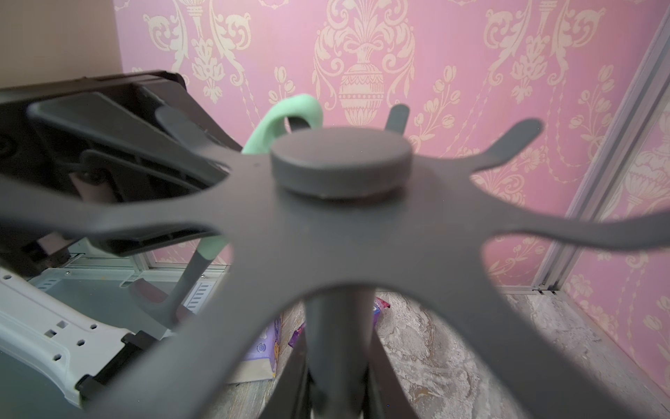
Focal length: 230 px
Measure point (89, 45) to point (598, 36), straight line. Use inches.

24.5

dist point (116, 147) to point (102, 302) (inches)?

25.5

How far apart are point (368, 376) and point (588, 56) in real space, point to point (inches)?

23.1

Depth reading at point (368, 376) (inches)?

2.6

